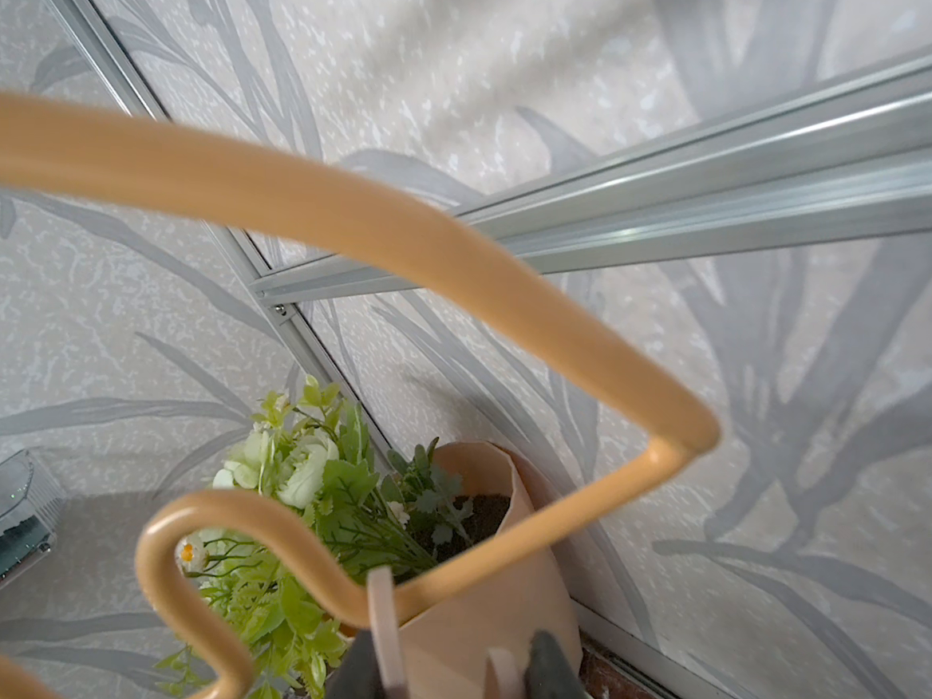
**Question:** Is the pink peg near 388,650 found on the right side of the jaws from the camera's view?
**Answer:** no

